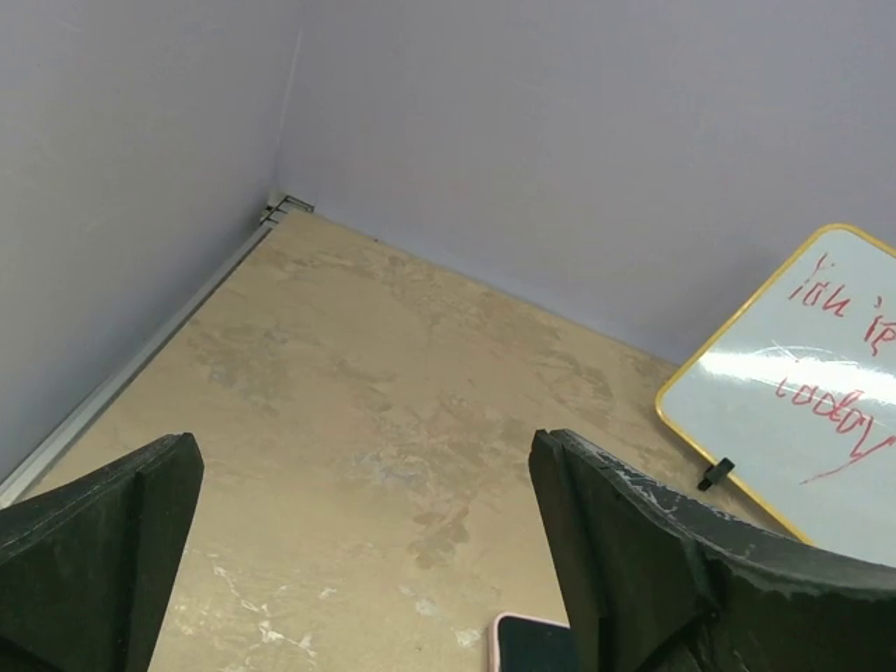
**Question:** how much left or right till im lined up with the phone at (529, 643)
Answer in m. Roughly is fine. Tell me briefly.
**Answer:** It comes to 0.10 metres right.

**Question:** How much approach distance remains between the fingertips and the phone at (529, 643) (m)? Roughly is fine. Tell me briefly.
**Answer:** Approximately 0.05 metres.

